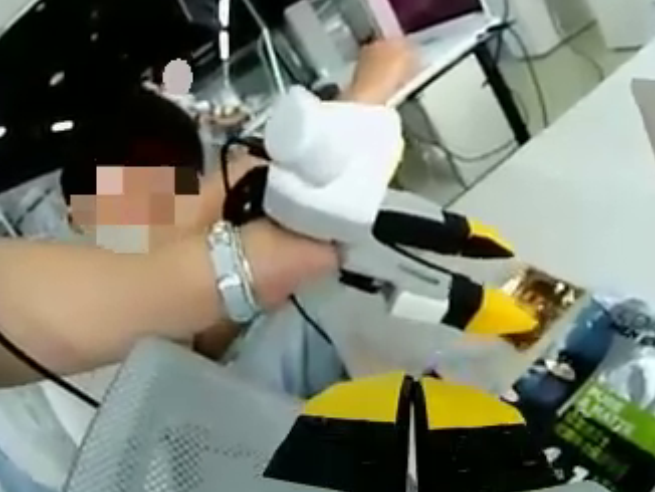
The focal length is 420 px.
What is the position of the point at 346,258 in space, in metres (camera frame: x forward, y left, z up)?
(0.241, -0.011, -0.007)

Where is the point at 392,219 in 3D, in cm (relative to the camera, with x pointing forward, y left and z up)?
(29.0, -4.5, 1.8)

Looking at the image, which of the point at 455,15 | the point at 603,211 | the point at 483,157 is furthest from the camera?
the point at 483,157

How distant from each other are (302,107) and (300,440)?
16.2 cm

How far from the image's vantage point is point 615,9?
6.495ft

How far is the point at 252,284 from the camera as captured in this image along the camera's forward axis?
0.268m

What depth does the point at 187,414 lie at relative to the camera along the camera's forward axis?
21.9cm

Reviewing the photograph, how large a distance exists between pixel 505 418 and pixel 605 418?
0.149 meters

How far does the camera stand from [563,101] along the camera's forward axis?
2.195 meters

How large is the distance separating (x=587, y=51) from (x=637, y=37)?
61.4cm

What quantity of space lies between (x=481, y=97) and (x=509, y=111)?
115.6cm

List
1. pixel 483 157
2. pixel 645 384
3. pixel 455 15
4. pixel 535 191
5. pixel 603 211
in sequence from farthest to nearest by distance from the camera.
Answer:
pixel 483 157 → pixel 455 15 → pixel 535 191 → pixel 603 211 → pixel 645 384

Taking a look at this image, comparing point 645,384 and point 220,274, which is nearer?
point 645,384

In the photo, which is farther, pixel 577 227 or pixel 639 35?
pixel 639 35

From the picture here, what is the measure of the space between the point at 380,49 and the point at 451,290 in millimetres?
412

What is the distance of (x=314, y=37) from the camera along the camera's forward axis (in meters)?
4.484

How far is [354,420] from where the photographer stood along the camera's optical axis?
0.085 meters

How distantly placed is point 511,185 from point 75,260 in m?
0.419

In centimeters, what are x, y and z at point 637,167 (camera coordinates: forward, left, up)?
(30.4, -27.8, 6.4)

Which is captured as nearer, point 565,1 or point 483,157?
point 483,157

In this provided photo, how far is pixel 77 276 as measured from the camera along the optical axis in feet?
0.874

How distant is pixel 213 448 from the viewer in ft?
0.700

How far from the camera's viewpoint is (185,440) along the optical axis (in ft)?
0.675
